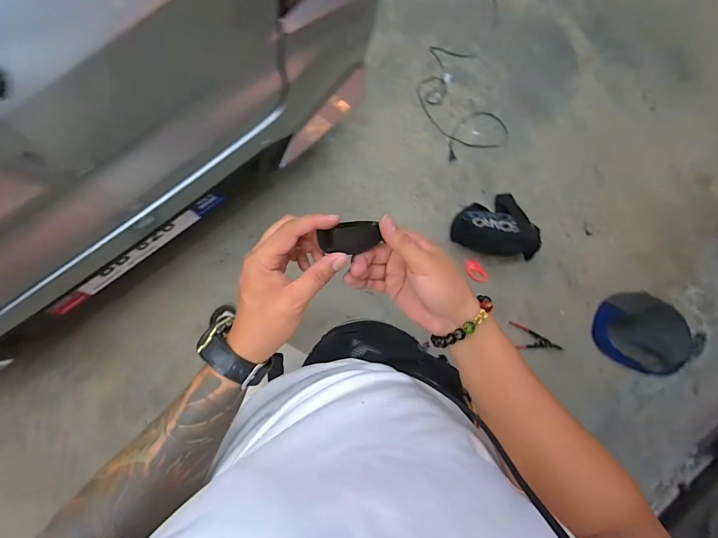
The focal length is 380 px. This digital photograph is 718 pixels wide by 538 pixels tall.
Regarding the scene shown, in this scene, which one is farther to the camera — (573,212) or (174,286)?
(573,212)

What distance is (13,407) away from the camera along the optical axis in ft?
4.327

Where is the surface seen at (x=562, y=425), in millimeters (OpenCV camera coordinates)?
(187, 145, 346)

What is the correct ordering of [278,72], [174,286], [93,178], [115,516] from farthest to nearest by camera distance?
[174,286], [278,72], [93,178], [115,516]

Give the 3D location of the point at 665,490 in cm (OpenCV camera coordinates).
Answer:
(116.5, 84.4, 142.8)

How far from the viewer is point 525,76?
4.919 feet

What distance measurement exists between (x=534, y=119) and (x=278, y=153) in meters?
1.067

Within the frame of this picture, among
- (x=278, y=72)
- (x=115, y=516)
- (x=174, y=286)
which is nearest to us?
(x=115, y=516)

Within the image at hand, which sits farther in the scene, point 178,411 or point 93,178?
point 93,178

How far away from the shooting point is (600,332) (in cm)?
154.7

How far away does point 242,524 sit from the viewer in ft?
0.681

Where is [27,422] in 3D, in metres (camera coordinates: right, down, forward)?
(-1.167, 0.541, 1.322)

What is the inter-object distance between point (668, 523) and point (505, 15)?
6.888ft

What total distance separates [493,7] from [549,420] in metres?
1.769

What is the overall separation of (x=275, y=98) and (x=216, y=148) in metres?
0.153

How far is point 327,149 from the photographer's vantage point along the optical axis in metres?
1.418

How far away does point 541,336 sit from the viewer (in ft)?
4.906

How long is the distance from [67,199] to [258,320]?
521 mm

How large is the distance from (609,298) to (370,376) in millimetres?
1454

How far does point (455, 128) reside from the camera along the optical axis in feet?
4.903

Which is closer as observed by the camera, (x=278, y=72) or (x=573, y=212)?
(x=278, y=72)

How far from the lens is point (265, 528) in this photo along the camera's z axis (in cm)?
20.5

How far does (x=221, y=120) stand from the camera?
2.331 ft
